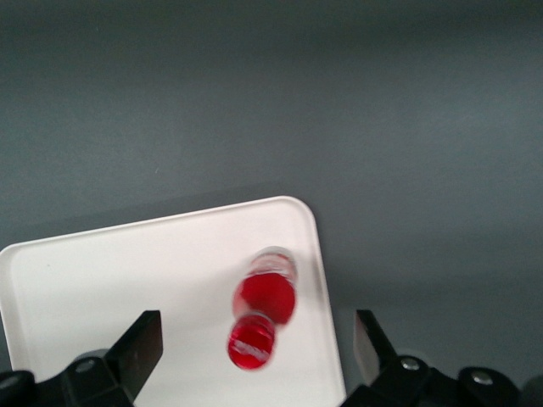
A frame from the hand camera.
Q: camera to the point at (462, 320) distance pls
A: 35.4 cm
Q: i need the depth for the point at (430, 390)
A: 8.7 cm
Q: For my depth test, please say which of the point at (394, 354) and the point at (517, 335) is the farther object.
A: the point at (517, 335)
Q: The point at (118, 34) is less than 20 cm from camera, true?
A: no
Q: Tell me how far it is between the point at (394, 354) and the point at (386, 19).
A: 35.2 cm
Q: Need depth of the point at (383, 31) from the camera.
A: 34.5 cm
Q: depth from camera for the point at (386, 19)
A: 34.4 cm
